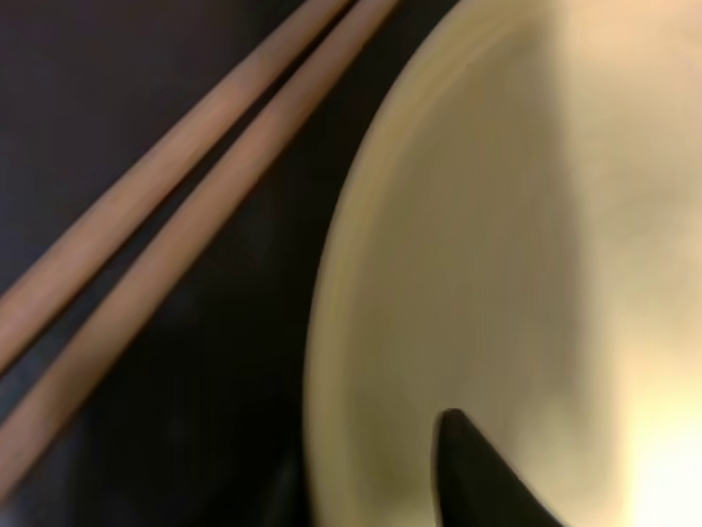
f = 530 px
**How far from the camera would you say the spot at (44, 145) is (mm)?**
I'd estimate 84 mm.

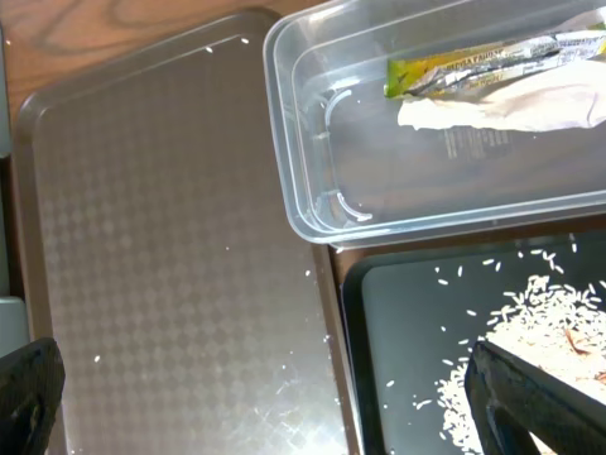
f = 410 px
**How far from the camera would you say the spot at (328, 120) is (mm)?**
I'd estimate 324 mm.

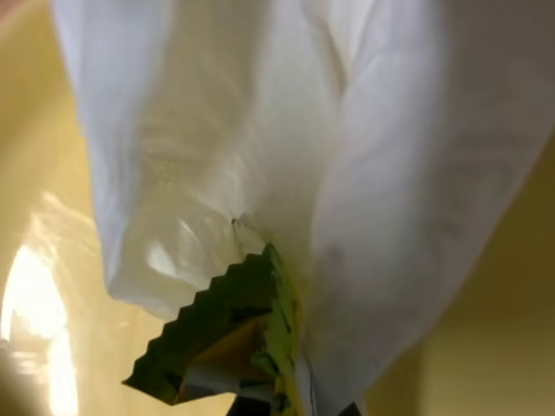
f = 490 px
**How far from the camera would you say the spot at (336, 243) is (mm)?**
I'd estimate 96 mm.

